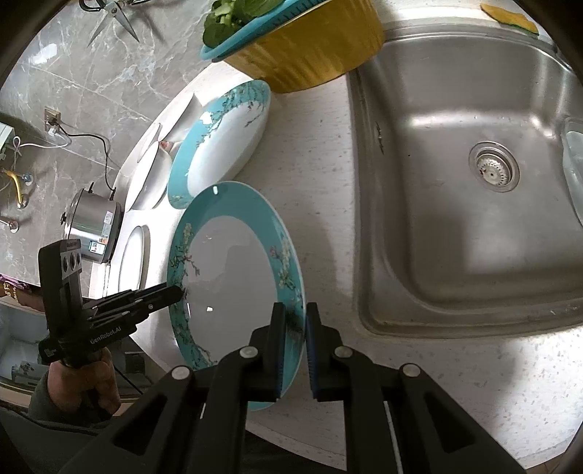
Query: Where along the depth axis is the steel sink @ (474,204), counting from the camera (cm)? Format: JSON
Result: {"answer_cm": 25.4}
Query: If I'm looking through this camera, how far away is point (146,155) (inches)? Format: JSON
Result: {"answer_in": 14.1}
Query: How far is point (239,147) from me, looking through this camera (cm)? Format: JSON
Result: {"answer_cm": 24.4}
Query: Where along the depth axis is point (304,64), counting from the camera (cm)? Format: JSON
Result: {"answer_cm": 16.6}
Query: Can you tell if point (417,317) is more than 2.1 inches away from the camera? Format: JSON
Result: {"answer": true}
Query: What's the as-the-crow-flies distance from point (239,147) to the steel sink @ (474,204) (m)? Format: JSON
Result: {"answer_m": 0.348}
